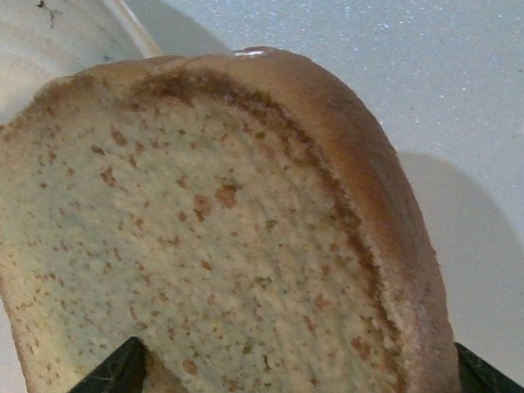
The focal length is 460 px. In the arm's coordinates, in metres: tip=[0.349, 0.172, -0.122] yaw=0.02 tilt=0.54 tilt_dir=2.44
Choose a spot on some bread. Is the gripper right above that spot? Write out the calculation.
Bread: at (232, 284)
Going straight down, the gripper lands at: (292, 357)
Error right in the picture ≈ -0.004 m
Error up in the picture ≈ 0.020 m
Picture right, in the arm's axes = (cos(yaw), sin(yaw)) = (cos(0.02), sin(0.02)) = (1.000, 0.020)
Picture up, in the arm's axes = (-sin(yaw), cos(yaw)) = (-0.020, 1.000)
Move = error right * picture right + error up * picture up = -0.004 * (1.000, 0.020) + 0.020 * (-0.020, 1.000) = (-0.004, 0.020) m
Target = tip + move = (0.349, 0.172) + (-0.004, 0.020) = (0.345, 0.192) m
Length of the move = sqrt((-0.004)^2 + 0.020^2) = 0.02040 m
Lined up (within 0.02 m)? 0.02040 >= 0.02, so no
